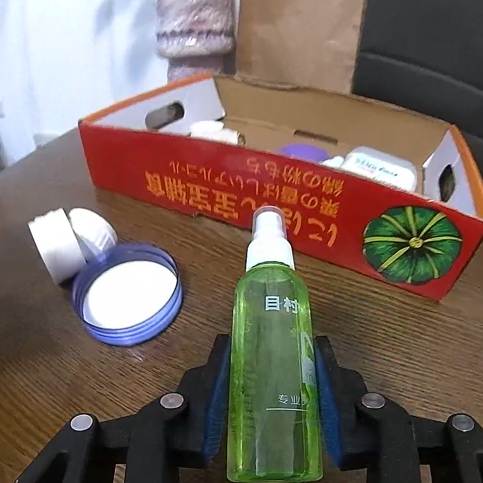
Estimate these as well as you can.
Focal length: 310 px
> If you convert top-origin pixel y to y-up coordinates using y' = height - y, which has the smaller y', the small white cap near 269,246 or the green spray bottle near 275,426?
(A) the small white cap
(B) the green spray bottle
(B) the green spray bottle
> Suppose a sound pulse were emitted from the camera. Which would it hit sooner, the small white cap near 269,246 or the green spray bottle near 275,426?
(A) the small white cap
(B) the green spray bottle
(B) the green spray bottle
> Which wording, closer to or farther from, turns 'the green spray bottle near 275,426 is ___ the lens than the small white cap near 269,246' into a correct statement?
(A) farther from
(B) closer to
(B) closer to
